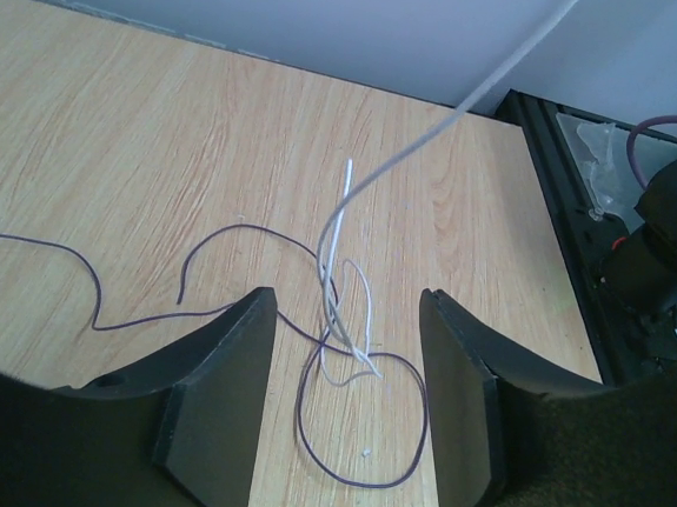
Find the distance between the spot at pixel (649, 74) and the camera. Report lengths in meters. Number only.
0.573

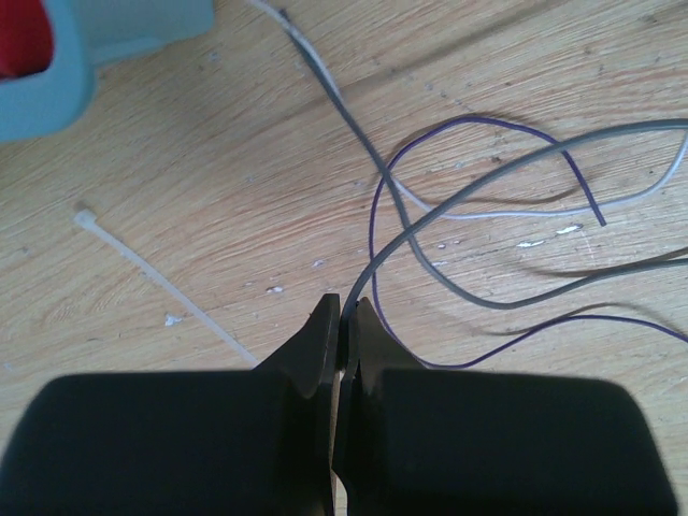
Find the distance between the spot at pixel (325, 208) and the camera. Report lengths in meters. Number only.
0.180

